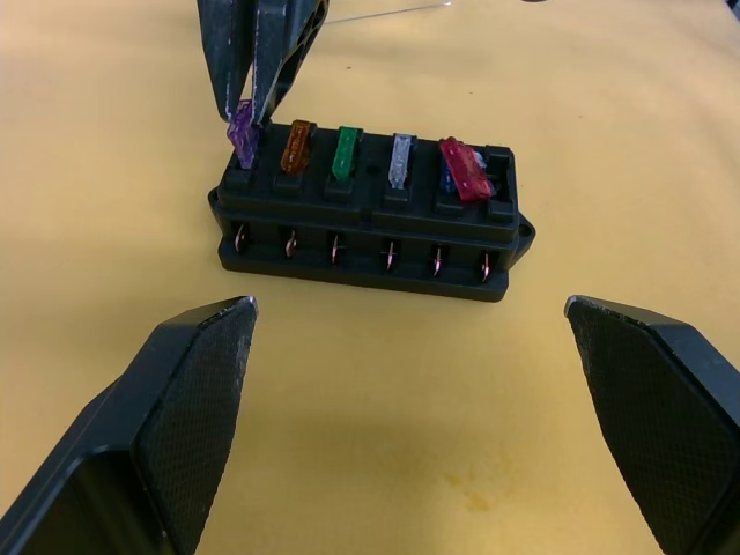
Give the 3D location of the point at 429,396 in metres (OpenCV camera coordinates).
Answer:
(0.018, 0.035, 0.135)

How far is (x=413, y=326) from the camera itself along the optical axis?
0.151m

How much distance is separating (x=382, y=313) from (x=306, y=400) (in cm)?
3.9

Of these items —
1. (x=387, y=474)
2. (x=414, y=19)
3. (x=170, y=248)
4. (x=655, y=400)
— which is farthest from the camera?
(x=414, y=19)

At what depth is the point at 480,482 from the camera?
12.1 cm

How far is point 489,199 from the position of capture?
0.454 ft

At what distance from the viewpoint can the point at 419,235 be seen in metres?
0.141

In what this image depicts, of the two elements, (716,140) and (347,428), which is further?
(716,140)

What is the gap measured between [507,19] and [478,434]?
0.243 m

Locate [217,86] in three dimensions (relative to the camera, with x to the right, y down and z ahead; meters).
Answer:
(-0.042, -0.053, 0.126)

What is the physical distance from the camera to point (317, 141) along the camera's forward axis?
15.2 centimetres

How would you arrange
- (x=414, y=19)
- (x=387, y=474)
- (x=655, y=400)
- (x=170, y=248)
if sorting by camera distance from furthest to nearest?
1. (x=414, y=19)
2. (x=170, y=248)
3. (x=387, y=474)
4. (x=655, y=400)

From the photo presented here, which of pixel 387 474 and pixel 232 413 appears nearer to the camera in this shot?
pixel 232 413

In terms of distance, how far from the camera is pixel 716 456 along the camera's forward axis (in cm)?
6.0

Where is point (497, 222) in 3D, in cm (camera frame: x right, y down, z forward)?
(3.8, -1.6, 13.6)

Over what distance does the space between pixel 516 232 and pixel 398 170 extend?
41 mm

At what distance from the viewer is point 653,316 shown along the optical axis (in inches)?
3.12

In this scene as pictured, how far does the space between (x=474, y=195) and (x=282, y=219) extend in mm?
59

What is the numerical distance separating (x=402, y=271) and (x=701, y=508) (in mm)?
99

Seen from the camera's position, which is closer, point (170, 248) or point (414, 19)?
point (170, 248)

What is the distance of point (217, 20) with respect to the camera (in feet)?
0.401

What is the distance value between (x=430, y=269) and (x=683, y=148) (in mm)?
147

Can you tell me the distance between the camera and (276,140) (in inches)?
5.92
